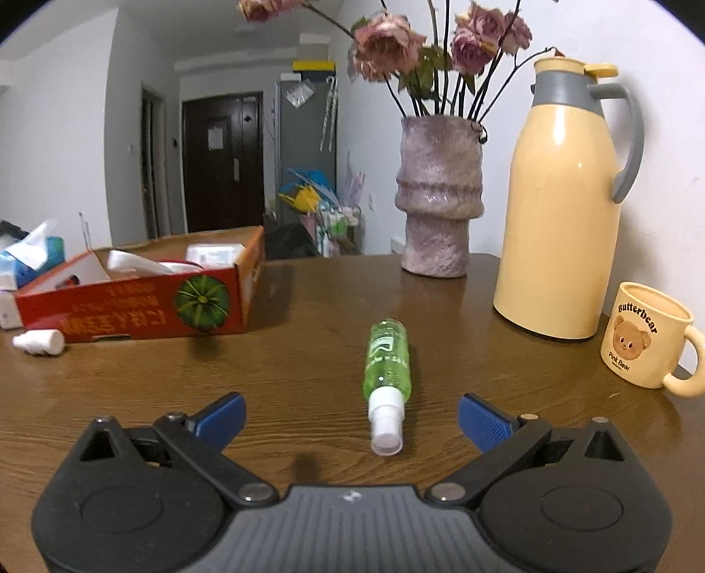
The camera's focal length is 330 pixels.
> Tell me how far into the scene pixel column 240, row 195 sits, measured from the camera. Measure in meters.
4.20 m
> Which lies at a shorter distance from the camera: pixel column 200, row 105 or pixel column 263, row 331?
pixel column 263, row 331
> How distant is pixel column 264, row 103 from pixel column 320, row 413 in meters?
4.77 m
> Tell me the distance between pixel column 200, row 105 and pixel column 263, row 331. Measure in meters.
4.78 m
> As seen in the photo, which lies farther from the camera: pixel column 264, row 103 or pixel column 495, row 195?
pixel column 264, row 103
